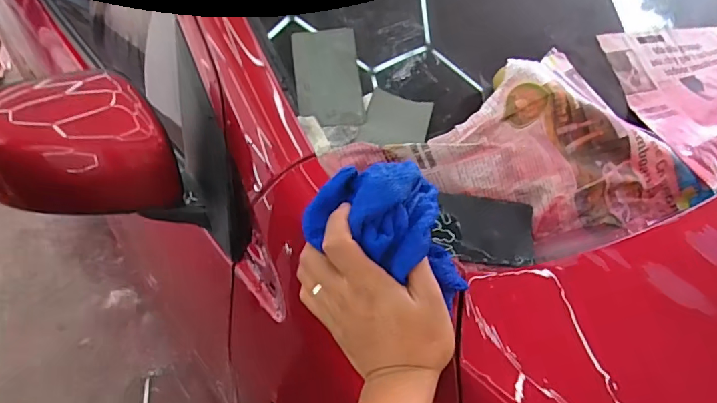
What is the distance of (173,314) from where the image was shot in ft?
5.859

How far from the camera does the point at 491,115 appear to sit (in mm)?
471

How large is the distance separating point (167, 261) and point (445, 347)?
160.5cm

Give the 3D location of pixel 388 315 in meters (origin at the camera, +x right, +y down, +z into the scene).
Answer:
(0.024, 0.089, 0.360)

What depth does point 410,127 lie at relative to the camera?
1.693 feet

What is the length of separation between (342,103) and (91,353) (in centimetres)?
141.2

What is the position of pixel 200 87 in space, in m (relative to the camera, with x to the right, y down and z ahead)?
(-0.191, -0.139, 0.563)

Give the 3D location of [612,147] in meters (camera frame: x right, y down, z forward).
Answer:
(0.287, -0.062, 0.525)

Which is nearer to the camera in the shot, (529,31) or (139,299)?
(529,31)

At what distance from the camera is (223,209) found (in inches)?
22.48

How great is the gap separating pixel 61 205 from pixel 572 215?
24.78 inches

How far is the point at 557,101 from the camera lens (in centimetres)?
48.7

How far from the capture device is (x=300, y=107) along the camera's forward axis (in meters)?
0.512

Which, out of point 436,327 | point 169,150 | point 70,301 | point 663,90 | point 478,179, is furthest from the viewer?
point 70,301

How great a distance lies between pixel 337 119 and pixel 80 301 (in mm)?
1628

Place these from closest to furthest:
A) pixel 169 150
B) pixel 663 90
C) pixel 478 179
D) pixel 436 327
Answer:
pixel 436 327 < pixel 478 179 < pixel 169 150 < pixel 663 90

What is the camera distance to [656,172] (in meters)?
0.553

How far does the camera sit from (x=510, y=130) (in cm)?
48.7

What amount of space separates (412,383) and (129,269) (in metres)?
1.655

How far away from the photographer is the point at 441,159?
1.578ft

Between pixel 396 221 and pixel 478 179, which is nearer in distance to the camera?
pixel 396 221

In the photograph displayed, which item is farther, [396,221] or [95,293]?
[95,293]

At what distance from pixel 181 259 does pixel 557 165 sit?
5.188 feet
